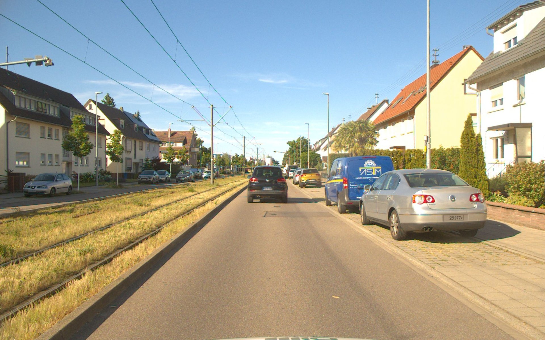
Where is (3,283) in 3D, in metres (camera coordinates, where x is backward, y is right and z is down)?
(-5.83, -3.47, 1.41)

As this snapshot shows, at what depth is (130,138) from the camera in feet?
241

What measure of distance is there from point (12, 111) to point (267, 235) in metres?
38.3

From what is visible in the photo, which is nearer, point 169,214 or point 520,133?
point 169,214

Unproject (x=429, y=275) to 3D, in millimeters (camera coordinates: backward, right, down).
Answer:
(-6736, 2234, 1522)

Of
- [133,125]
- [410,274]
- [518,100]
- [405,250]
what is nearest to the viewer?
[410,274]

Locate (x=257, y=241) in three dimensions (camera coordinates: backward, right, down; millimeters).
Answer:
(-9609, -414, 1483)

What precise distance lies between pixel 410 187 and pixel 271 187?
11.0m

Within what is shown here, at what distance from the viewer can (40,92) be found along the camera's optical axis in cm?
5236

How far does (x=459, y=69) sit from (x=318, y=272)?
115ft

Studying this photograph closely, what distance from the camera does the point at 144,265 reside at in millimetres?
6655

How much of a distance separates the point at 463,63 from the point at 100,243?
35220mm

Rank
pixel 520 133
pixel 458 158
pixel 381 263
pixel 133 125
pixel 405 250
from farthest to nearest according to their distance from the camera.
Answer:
pixel 133 125, pixel 520 133, pixel 458 158, pixel 405 250, pixel 381 263

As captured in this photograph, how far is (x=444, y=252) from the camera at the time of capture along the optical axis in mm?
8305

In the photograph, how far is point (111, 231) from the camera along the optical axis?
35.2 ft

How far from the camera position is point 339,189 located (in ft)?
52.4

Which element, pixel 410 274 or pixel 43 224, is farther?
pixel 43 224

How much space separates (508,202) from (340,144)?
96.8ft

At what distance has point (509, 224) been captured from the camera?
37.6 feet

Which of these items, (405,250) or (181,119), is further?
(181,119)

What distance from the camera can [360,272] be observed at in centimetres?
686

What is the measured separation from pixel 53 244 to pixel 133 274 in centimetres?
422

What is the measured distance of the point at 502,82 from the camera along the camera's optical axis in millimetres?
23887
